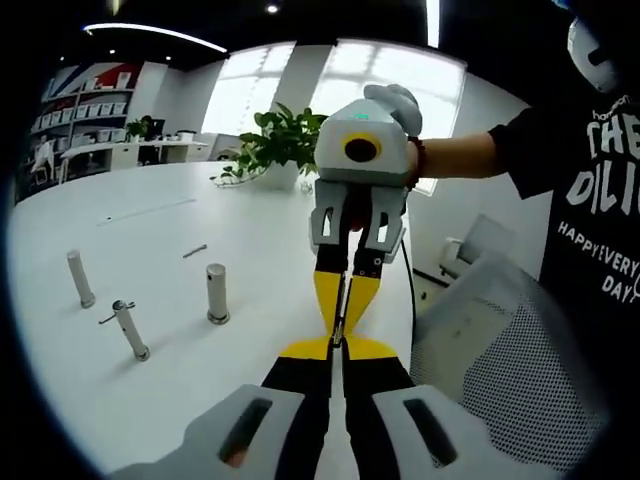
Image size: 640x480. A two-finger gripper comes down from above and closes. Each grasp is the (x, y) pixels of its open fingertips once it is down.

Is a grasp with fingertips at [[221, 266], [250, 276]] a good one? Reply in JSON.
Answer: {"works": false, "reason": "misses"}

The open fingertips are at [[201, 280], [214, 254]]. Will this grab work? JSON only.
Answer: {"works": false, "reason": "misses"}

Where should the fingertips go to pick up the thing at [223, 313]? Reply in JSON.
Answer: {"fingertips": [[199, 281], [235, 306]]}

